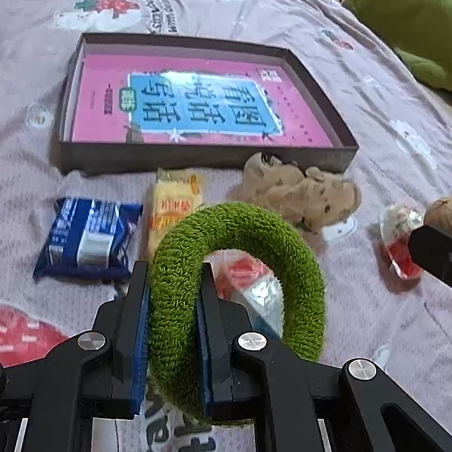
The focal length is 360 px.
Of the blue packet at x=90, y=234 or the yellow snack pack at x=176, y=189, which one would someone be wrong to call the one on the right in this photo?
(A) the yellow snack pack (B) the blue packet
B
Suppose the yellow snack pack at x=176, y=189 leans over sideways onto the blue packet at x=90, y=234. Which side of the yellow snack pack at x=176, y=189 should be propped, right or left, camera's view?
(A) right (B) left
B
